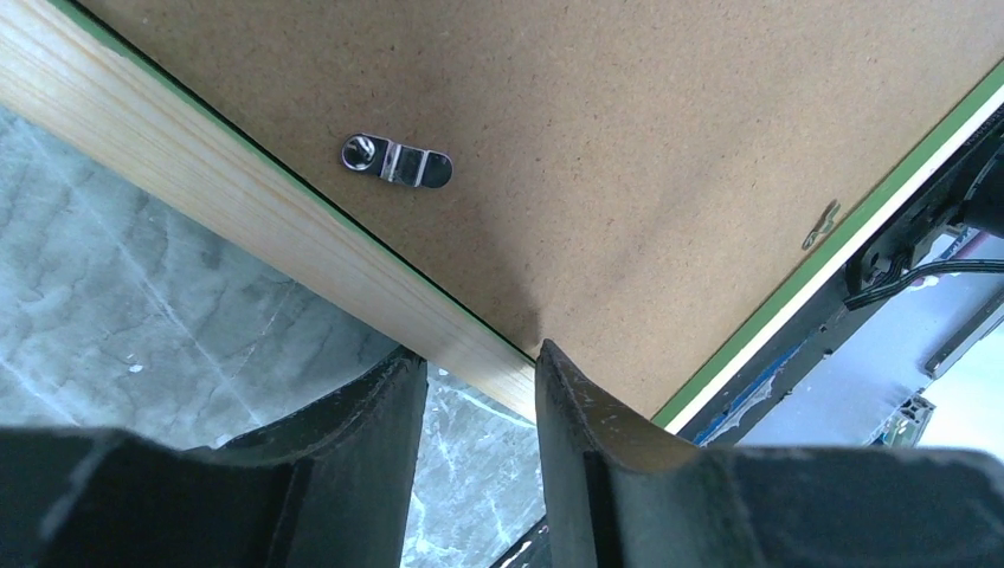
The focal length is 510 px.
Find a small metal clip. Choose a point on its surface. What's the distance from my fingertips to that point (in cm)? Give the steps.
Where the fingertips would meet: at (479, 347), depth ≈ 14.9 cm
Small metal clip: at (403, 165), depth ≈ 10.8 cm
Forward = object depth − fingertip depth = 10.8 − 14.9 = -4.1 cm
Right of the fingertips ≈ -1.5 cm
Down from the fingertips ≈ -4.3 cm
Total distance = √(forward² + right² + down²) = √((-4.1)² + (-1.5)² + (-4.3)²) = 6.1 cm
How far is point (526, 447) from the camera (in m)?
0.22
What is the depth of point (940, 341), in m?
0.55
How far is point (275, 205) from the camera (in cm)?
9.7
